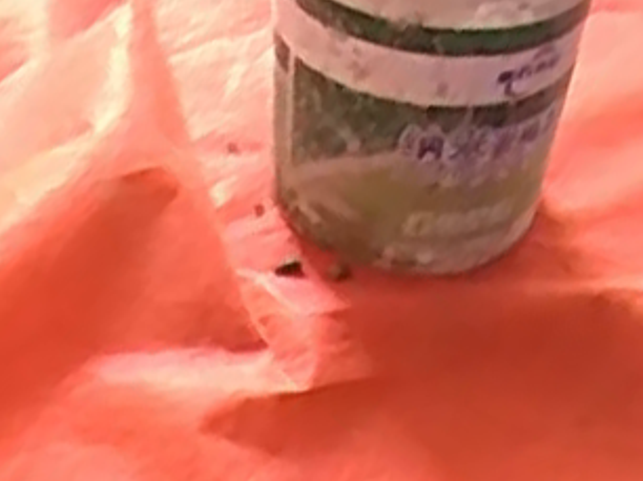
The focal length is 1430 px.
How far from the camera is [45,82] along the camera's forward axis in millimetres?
1461

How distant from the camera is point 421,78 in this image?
1149 mm

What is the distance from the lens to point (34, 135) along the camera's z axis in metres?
1.417

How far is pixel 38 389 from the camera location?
45.54 inches

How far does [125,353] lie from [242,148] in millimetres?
338

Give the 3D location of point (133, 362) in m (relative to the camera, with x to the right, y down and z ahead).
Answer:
(-0.156, 0.101, 1.187)

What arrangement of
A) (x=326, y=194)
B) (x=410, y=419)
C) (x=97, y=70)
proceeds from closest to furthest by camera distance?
(x=410, y=419), (x=326, y=194), (x=97, y=70)

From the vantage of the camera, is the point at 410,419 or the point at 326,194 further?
the point at 326,194

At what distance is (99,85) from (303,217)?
26.2 cm

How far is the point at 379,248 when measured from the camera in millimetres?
1306

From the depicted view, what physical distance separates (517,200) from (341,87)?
208mm

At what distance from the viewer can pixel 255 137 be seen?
146.7 cm

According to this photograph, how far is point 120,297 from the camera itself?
1.210 meters

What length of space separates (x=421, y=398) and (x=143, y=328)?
0.242 metres

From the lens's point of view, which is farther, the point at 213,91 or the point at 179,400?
the point at 213,91

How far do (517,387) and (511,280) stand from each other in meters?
0.145

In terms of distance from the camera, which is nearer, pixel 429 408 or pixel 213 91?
pixel 429 408

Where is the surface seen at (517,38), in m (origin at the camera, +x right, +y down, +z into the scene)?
(0.161, -0.166, 1.164)

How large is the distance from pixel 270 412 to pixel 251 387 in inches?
2.20

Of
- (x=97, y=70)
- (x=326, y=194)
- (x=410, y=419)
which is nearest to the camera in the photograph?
(x=410, y=419)

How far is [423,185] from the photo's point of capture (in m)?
1.231

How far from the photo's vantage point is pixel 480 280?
1.292 m

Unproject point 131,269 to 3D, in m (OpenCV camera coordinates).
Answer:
(-0.162, 0.025, 1.224)
